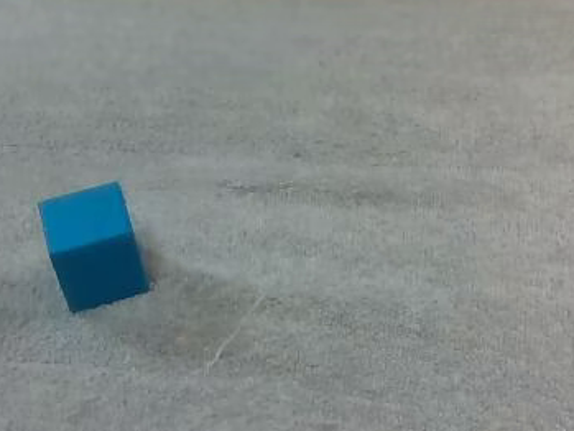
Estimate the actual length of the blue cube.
6 cm
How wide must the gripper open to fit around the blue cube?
4 cm
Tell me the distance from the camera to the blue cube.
46 cm
